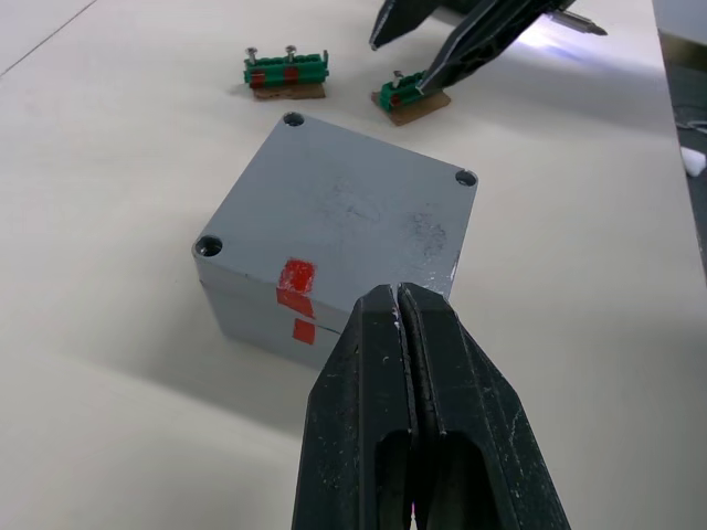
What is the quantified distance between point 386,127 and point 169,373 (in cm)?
17.0

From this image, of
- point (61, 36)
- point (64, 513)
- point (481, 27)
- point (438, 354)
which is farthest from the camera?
point (61, 36)

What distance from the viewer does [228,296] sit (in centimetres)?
13.5

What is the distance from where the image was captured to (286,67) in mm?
241

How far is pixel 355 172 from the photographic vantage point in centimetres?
14.9

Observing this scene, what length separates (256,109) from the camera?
0.240 meters

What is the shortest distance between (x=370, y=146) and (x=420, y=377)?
0.110m

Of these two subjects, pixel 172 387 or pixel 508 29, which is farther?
pixel 508 29

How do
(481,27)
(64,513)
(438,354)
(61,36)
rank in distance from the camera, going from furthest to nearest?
(61,36)
(481,27)
(64,513)
(438,354)

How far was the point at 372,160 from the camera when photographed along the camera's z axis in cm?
15.4

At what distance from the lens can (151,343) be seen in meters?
0.160

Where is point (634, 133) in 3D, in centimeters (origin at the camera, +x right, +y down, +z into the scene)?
(18.4, -8.4, 28.1)

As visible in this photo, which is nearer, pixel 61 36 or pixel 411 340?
pixel 411 340

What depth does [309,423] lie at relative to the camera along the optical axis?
60 millimetres

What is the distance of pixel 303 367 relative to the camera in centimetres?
16.3

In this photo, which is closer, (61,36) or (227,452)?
(227,452)

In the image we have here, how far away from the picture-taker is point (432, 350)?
69 mm

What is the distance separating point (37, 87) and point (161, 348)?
170 millimetres

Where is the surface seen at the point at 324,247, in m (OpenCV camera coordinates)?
(-0.009, -0.004, 0.130)

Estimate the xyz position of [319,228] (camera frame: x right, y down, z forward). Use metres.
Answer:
(-0.010, -0.010, 0.134)

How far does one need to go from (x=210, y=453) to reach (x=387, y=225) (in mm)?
95
